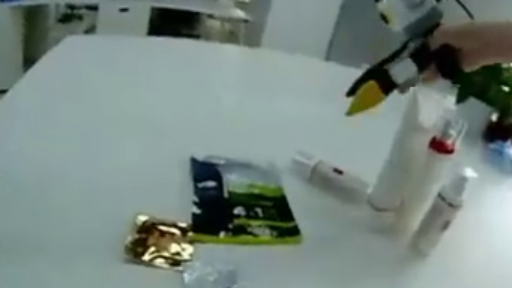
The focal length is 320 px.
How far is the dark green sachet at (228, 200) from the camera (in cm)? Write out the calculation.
Actual span ≈ 11.4 cm
Edge pixels: (192, 200), (287, 200)
Span in pixels = 287 - 192 = 95 px
Distance from the camera = focal length * actual span / span in pixels = 320 * 11.4 / 95 = 38.4 cm
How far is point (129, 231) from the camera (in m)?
0.284
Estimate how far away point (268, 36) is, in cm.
270.7
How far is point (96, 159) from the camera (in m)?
0.361
